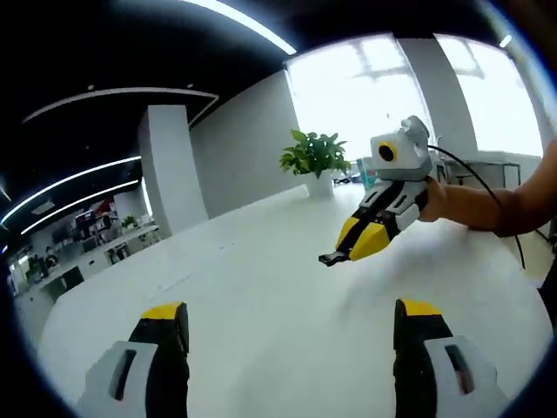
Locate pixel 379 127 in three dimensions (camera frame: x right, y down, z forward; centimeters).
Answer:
(114.8, -115.0, 187.6)

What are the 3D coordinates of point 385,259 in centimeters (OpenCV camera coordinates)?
(14.7, 5.8, 24.3)

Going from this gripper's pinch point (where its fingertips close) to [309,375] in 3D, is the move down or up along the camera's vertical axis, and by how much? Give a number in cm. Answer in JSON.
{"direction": "down", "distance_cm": 7.3}

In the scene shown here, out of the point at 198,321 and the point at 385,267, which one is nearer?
the point at 198,321

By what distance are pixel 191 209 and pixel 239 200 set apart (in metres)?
0.936

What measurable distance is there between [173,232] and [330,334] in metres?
2.555

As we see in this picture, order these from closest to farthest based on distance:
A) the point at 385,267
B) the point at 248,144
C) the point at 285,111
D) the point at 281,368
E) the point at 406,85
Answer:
the point at 281,368 < the point at 385,267 < the point at 406,85 < the point at 285,111 < the point at 248,144

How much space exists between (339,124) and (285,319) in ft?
8.040

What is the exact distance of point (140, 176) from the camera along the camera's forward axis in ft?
13.515

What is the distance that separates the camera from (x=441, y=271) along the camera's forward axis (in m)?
0.167

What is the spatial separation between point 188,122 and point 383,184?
387.9cm

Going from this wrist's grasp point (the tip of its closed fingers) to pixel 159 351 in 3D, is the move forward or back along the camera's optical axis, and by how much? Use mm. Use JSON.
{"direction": "back", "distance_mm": 76}

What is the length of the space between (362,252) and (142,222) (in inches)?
184.37

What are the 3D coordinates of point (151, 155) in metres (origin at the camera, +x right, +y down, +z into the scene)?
(-1.808, -0.863, 1.859)

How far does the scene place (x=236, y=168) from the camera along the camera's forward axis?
2.942 m

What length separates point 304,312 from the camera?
18.7cm

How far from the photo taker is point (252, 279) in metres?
0.281

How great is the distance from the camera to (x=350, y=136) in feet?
6.890

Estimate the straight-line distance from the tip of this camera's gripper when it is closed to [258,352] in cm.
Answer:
8.0

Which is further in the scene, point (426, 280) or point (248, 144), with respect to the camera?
point (248, 144)

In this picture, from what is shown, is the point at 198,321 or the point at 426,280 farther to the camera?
the point at 198,321

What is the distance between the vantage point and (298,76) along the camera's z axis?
2.072 metres

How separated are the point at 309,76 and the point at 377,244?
2.754m

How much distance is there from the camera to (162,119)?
74.92 inches

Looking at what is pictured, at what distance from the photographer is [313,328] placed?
159 millimetres

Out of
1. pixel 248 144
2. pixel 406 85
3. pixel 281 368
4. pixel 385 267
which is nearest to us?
pixel 281 368

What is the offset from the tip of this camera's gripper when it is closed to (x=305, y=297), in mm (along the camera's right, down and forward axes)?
(24, 45, 89)
